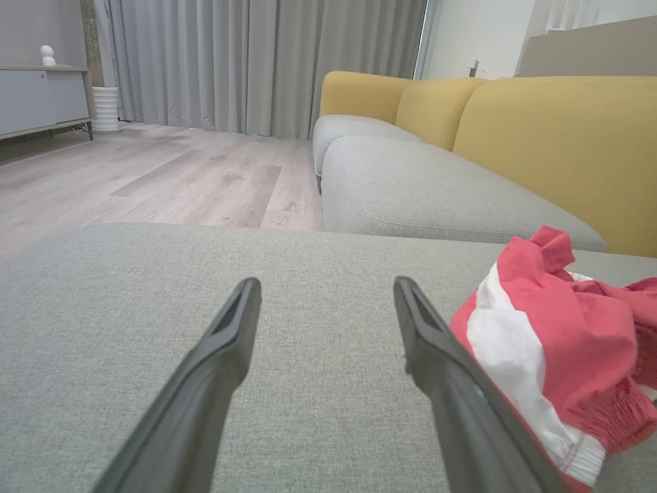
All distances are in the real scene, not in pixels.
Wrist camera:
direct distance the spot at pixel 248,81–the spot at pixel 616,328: 3.69 metres
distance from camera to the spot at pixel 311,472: 0.17 metres
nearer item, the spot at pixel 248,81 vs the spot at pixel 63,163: the spot at pixel 63,163
